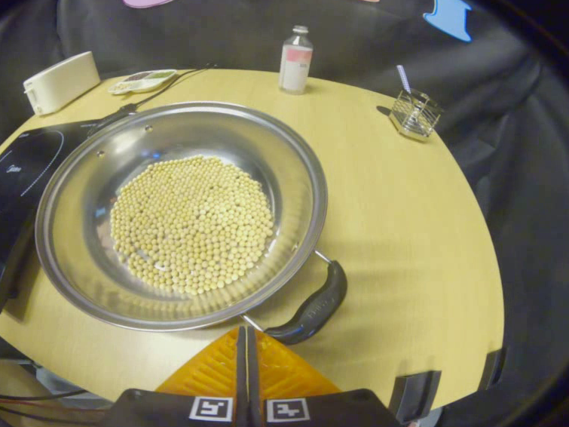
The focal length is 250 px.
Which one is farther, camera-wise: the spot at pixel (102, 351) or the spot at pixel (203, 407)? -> The spot at pixel (102, 351) is further away.
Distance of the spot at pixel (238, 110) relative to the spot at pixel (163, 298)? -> It comes to 241 mm.
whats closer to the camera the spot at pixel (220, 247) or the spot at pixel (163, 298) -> Looks like the spot at pixel (163, 298).
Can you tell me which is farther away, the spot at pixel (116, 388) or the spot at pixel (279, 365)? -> Farther: the spot at pixel (116, 388)
